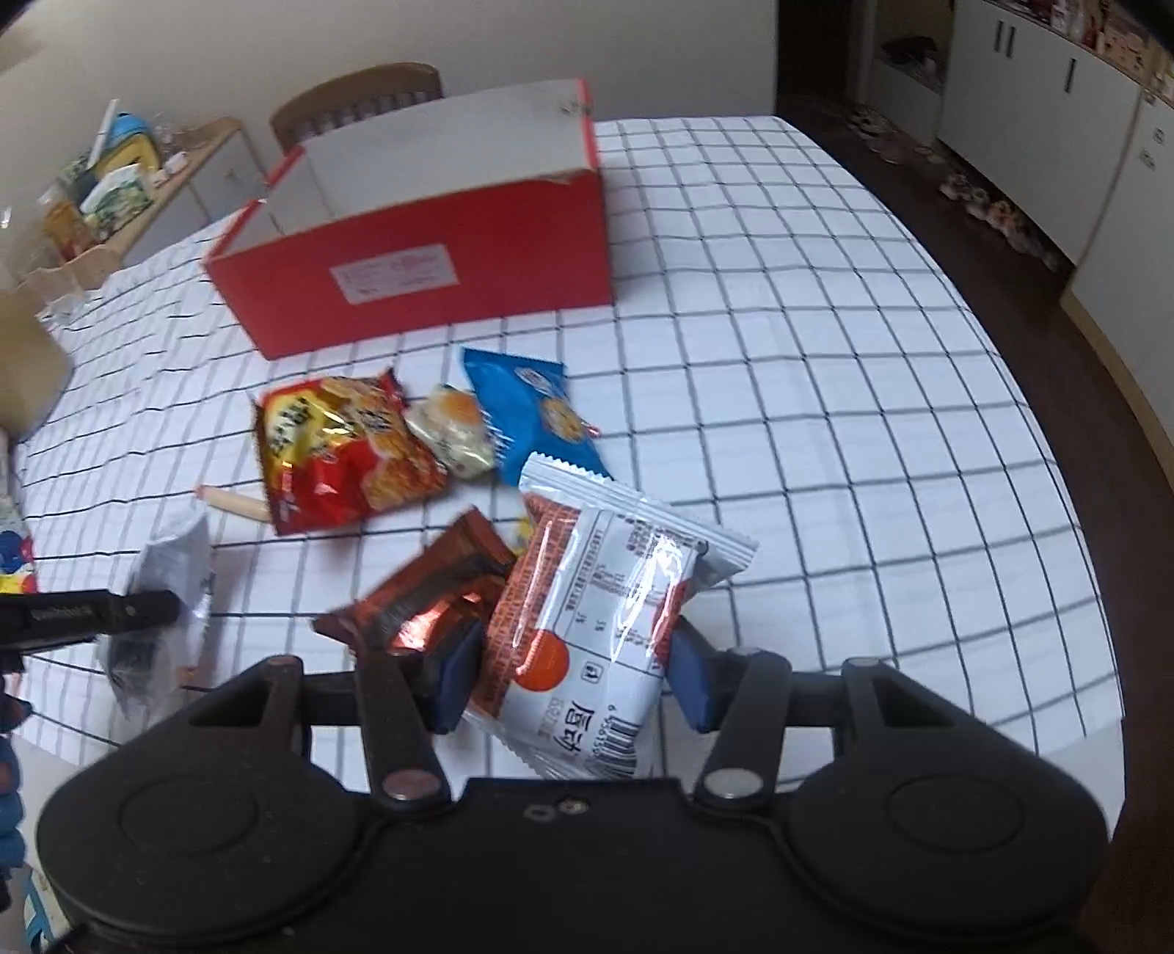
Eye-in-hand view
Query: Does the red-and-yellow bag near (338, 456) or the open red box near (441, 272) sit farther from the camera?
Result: open red box
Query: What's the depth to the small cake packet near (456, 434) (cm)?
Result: 27.9
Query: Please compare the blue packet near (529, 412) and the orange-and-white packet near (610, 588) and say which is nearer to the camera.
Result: orange-and-white packet
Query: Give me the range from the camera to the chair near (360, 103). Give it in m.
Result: 0.941
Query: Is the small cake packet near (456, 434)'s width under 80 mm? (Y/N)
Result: Y.
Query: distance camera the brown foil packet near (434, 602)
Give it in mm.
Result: 207
